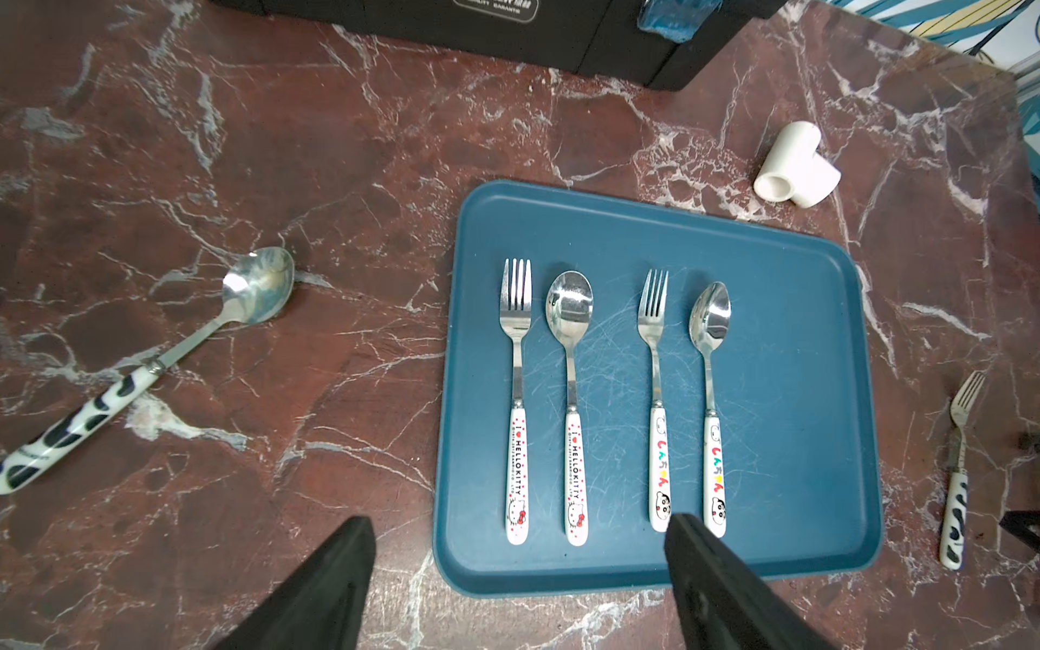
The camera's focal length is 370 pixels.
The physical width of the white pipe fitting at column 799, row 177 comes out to 6.3 centimeters.
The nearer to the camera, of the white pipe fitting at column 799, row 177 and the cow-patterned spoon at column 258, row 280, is the cow-patterned spoon.
